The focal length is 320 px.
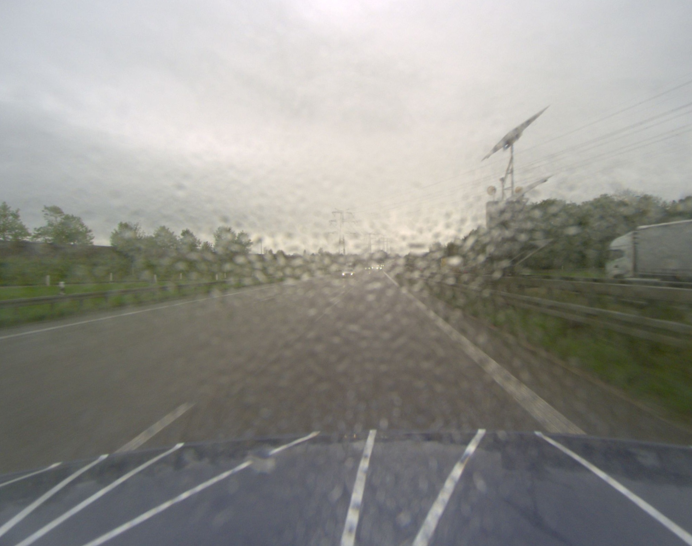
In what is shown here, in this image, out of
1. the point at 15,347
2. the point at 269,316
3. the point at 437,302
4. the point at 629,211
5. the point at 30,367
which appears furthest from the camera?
the point at 629,211

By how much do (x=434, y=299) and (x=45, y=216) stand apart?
184ft

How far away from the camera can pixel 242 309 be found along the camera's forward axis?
13892 millimetres

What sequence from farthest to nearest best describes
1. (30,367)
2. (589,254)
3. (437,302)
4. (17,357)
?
(589,254) → (437,302) → (17,357) → (30,367)

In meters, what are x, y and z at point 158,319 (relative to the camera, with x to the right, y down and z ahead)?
(-6.66, 1.69, 12.26)

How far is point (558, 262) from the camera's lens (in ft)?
216

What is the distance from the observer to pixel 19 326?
41.5 feet

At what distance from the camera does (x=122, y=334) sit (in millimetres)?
9622

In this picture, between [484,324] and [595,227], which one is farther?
[595,227]

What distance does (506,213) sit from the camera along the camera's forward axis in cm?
1122

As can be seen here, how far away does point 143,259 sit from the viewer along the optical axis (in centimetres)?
4994

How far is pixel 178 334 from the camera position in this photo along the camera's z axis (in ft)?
30.2

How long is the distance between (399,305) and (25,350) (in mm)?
11017

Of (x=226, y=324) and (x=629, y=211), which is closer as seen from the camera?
(x=226, y=324)

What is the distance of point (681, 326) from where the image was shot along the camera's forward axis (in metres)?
5.17

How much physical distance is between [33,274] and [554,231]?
8876 centimetres

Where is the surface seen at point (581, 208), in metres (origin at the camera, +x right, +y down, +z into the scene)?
(51.43, -13.92, 65.57)

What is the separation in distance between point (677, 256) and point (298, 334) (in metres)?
20.6

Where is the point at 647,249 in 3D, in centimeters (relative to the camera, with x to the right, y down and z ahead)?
(1875, -142, 1831)

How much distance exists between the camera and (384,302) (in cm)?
1494

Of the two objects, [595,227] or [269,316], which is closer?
[269,316]

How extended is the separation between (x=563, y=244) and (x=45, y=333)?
78.3m

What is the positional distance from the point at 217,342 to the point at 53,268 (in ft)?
133
